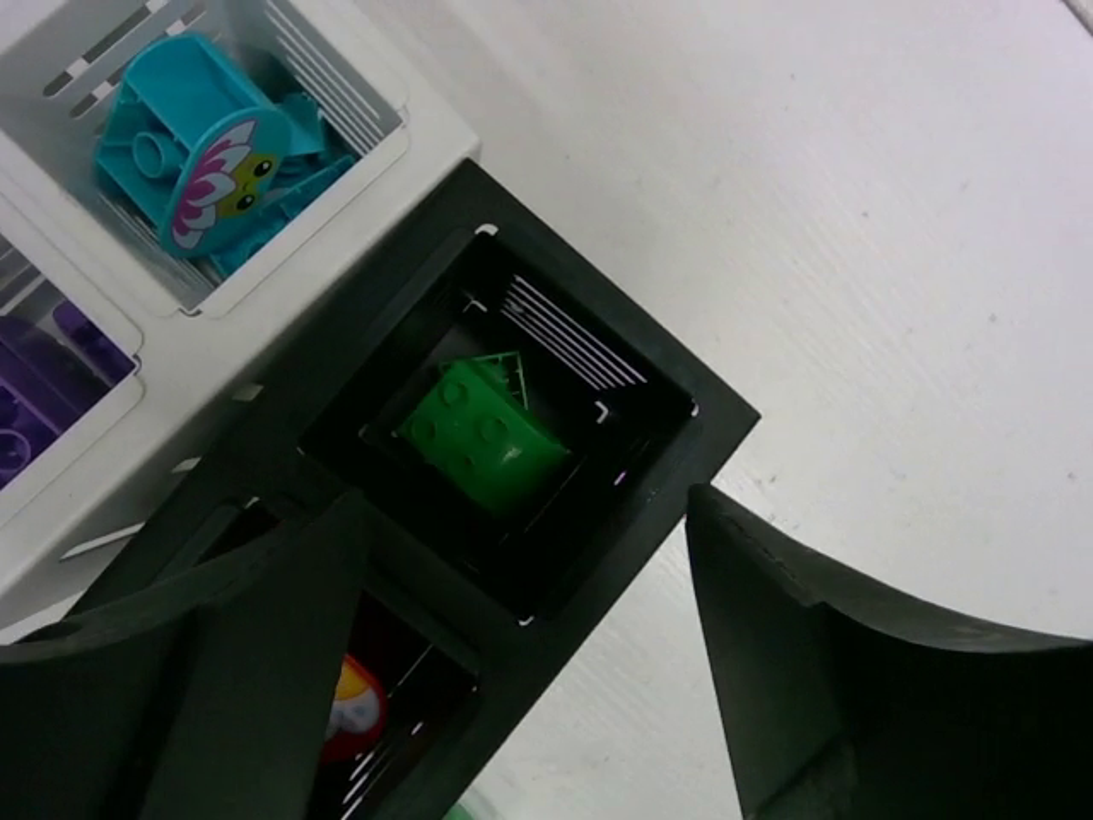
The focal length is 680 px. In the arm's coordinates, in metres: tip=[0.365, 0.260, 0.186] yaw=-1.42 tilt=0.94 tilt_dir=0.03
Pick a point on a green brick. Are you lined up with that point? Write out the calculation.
Green brick: at (468, 427)
Where the gripper would land if lowered straight down: (494, 484)
Gap right in the image ≈ -0.010 m
Gap up in the image ≈ 0.021 m
Image right, in the arm's axes = (cos(yaw), sin(yaw)) = (cos(-1.42), sin(-1.42)) = (0.150, -0.989)
Image up, in the arm's axes = (-sin(yaw), cos(yaw)) = (0.989, 0.150)
Move = gap right × image right + gap up × image up = -0.010 × (0.150, -0.989) + 0.021 × (0.989, 0.150) = (0.019, 0.013) m
Target = tip + move = (0.365, 0.260) + (0.019, 0.013) = (0.384, 0.273) m
Length of the move = √(0.019² + 0.013²) = 0.023 m
Lined up (within 0.02 m)? 0.023 ≥ 0.02, so no
